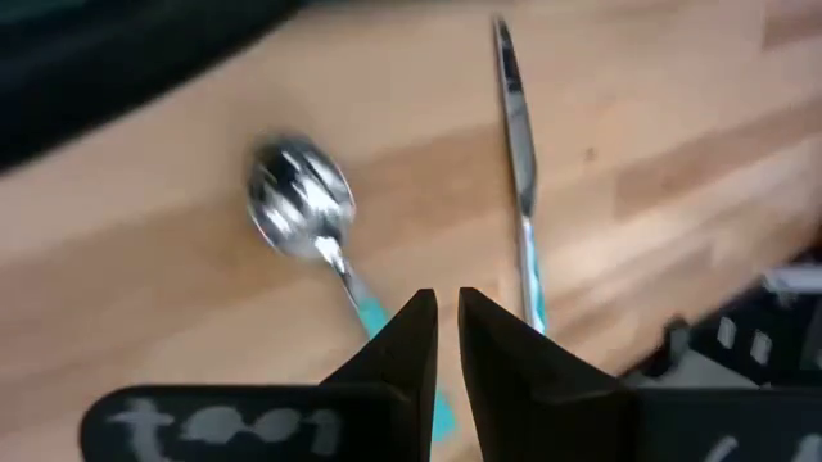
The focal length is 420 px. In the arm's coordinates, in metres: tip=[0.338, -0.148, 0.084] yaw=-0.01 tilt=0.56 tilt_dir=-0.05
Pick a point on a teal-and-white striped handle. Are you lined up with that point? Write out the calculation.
Teal-and-white striped handle: pixel (373, 315)
Spot straight below the gripper: (338, 223)
Error right in the picture: about 0.018 m
Error up in the picture: about -0.054 m
Picture right, in the arm's axes = (cos(yaw), sin(yaw)) = (cos(-0.01), sin(-0.01)) = (1.000, -0.010)
Picture up, in the arm's axes = (-sin(yaw), cos(yaw)) = (0.010, 1.000)
Move = error right * picture right + error up * picture up = 0.018 * (1.000, -0.010) + (-0.054) * (0.010, 1.000) = (0.017, -0.054) m
Goal = tip + move = (0.338, -0.148) + (0.017, -0.054) = (0.355, -0.202) m
Length of the move = sqrt(0.017^2 + (-0.054)^2) = 0.057 m
Lined up (within 0.02 m)? 0.057 >= 0.02, so no
